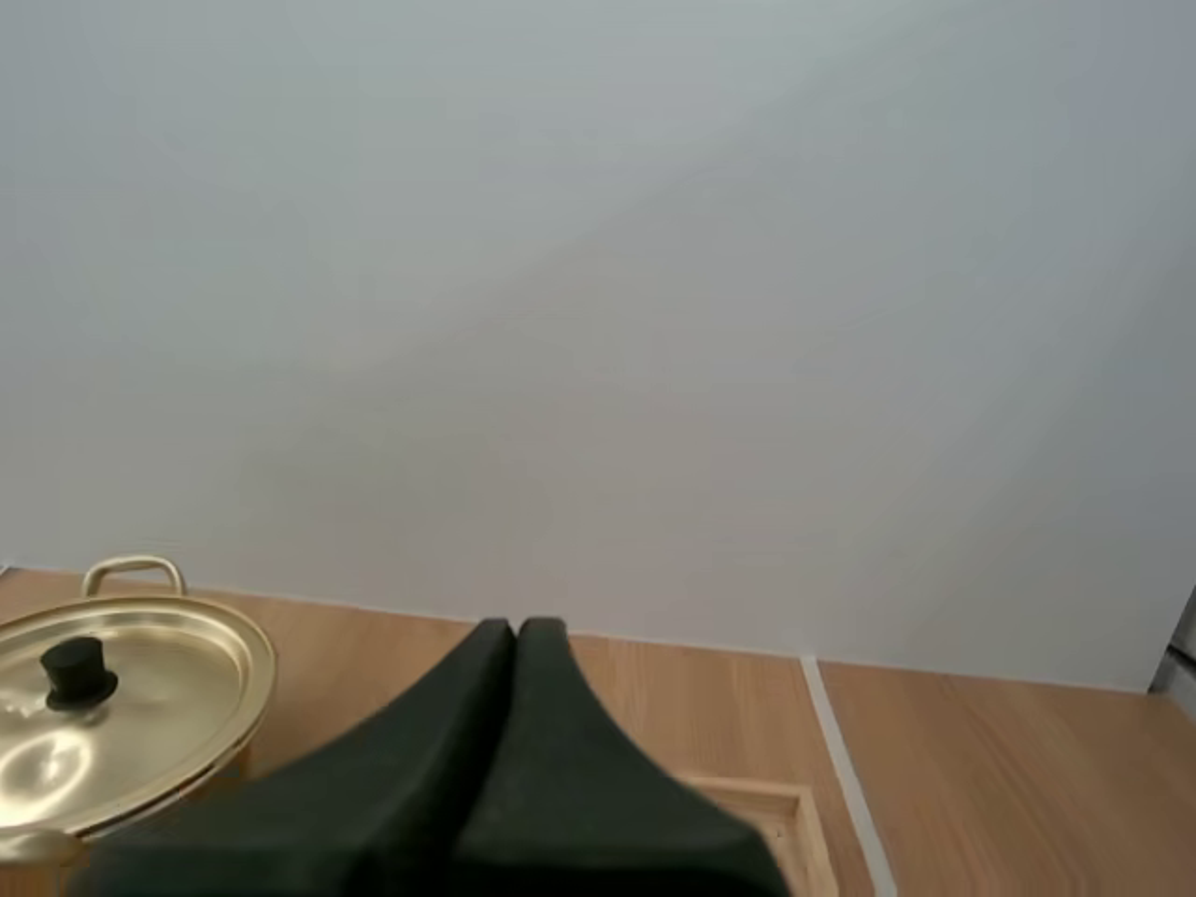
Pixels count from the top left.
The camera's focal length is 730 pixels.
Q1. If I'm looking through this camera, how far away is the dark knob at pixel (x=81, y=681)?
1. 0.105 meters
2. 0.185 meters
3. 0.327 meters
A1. 3

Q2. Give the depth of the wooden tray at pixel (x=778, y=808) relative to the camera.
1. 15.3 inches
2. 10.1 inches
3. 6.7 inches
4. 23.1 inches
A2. 1

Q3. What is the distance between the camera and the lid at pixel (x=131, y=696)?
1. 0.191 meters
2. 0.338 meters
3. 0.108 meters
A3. 2

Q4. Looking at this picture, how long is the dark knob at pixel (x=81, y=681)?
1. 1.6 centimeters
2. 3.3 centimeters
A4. 2

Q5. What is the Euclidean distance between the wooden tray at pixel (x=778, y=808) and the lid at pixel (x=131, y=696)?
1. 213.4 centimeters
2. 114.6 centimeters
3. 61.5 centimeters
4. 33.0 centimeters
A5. 4

